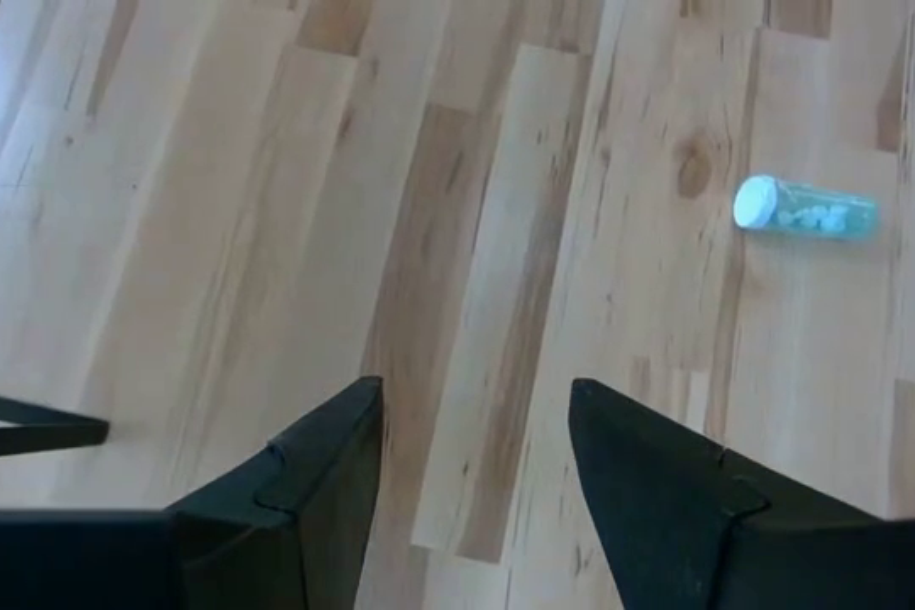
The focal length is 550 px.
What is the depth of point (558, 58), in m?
0.313
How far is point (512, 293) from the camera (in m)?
0.285
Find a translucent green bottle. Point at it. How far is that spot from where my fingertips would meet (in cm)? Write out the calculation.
Where the fingertips would meet: pixel (488, 405), depth ~ 11.0 cm
Translucent green bottle: pixel (781, 205), depth ~ 27.4 cm
Ahead = object depth - fingertip depth = 27.4 - 11.0 = 16.4 cm
Right of the fingertips ~ 16.3 cm
Down from the fingertips ~ -7.1 cm
Distance = sqrt(ahead**2 + right**2 + down**2) = sqrt(16.4**2 + 16.3**2 + (-7.1)**2) = 24.2 cm
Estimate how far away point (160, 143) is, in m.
0.299
